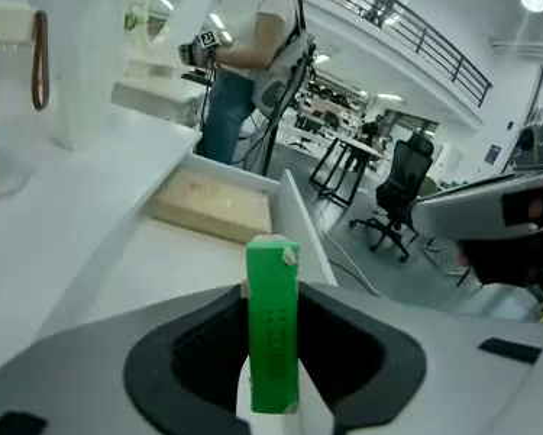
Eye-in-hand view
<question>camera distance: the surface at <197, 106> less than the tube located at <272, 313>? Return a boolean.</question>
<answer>false</answer>
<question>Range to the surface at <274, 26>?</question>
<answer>65.4 centimetres</answer>
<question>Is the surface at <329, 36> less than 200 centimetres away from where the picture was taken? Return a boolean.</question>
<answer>false</answer>
